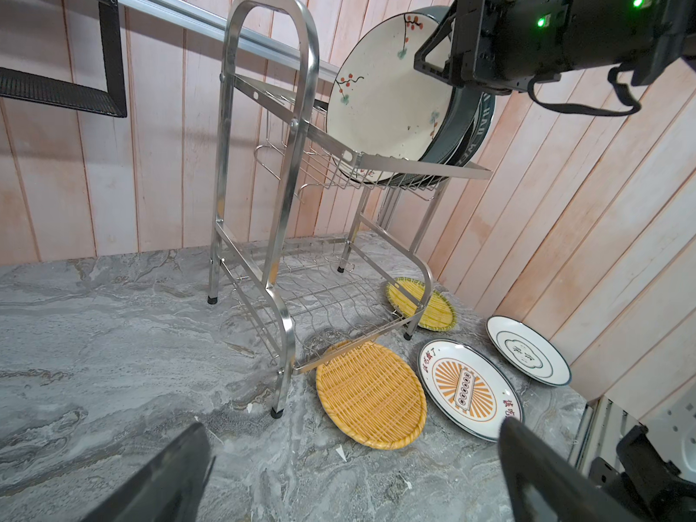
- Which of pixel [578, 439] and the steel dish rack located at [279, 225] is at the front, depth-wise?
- The steel dish rack located at [279, 225]
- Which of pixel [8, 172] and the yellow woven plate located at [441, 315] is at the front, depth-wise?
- Pixel [8, 172]
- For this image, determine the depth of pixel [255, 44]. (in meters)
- About 0.513 m
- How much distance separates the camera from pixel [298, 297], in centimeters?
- About 59.8 cm
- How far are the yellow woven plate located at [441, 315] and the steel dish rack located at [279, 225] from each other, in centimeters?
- About 48.9 cm
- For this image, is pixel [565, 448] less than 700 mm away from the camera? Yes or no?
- Yes
